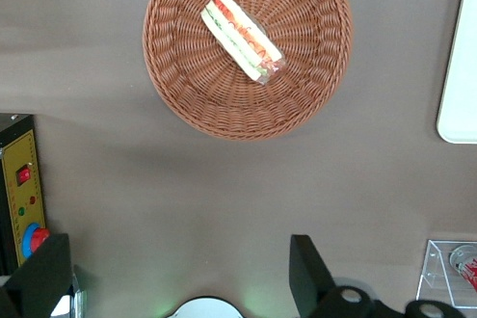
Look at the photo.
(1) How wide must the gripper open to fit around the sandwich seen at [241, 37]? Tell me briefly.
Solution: Roughly 5.2 centimetres.
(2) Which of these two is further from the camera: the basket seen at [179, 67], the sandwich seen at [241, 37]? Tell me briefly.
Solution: I think the basket.
